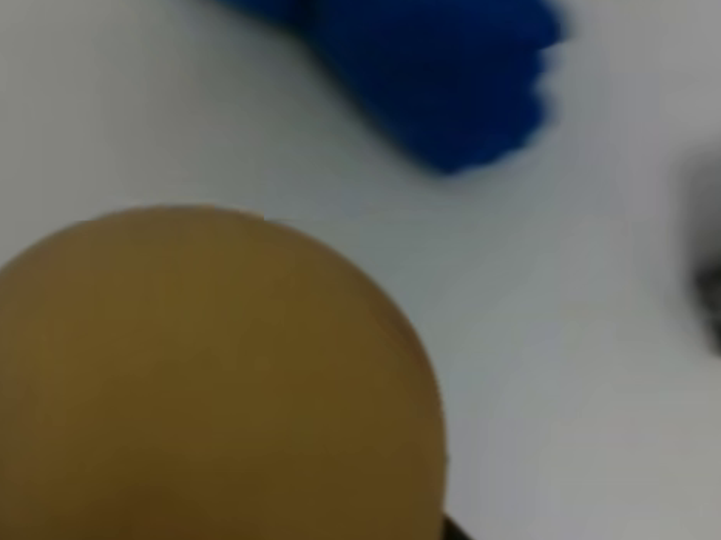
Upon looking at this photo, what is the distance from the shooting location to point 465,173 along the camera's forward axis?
14.12 inches

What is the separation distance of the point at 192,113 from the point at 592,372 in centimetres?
17.8

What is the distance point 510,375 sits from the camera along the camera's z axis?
345 millimetres

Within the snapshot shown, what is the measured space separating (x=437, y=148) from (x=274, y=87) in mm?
72

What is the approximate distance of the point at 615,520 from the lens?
33.4 centimetres

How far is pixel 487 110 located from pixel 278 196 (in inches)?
3.38

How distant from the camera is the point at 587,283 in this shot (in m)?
0.353

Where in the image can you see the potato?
(186, 451)

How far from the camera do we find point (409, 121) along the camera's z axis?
0.323m

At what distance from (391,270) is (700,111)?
0.137 m

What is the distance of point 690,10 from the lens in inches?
14.76

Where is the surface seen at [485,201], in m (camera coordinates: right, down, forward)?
(0.048, -0.026, 0.357)

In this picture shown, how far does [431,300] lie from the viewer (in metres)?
0.351

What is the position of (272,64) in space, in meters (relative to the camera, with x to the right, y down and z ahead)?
(-0.033, -0.078, 0.357)

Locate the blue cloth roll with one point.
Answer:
(396,16)

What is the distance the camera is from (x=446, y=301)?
0.351m
